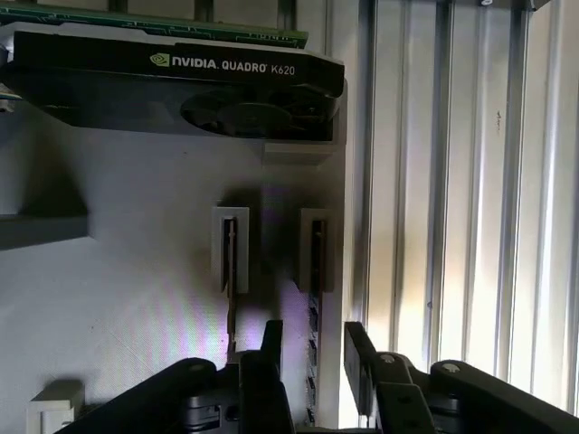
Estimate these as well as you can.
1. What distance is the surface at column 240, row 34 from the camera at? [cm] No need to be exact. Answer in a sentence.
In this image, the depth of the surface at column 240, row 34 is roughly 9 centimetres.
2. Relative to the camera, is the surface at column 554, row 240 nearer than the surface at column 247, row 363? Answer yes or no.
no
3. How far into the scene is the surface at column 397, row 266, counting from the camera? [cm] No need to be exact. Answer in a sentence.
The range from the camera to the surface at column 397, row 266 is 18 centimetres.
